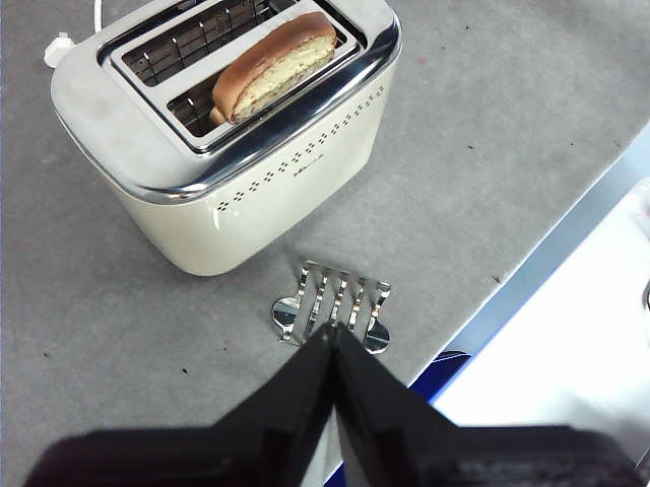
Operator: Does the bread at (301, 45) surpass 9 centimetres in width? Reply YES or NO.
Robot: NO.
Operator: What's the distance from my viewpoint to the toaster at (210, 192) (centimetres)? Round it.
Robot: 30 centimetres.
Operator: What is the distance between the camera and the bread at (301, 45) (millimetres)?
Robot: 305 millimetres.
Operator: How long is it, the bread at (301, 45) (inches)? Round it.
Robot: 4 inches.
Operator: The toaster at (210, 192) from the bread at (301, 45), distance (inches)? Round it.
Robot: 4 inches.
